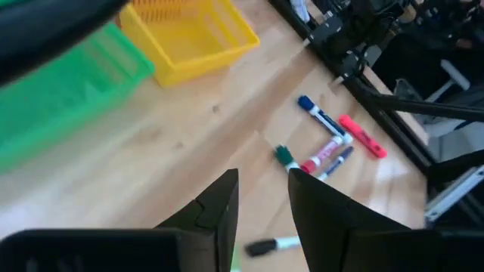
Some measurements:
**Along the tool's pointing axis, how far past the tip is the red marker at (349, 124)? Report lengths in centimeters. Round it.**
34

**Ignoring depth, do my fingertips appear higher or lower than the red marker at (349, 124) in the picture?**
lower

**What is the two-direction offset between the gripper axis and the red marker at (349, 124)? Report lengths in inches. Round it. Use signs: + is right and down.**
(+7, +3)

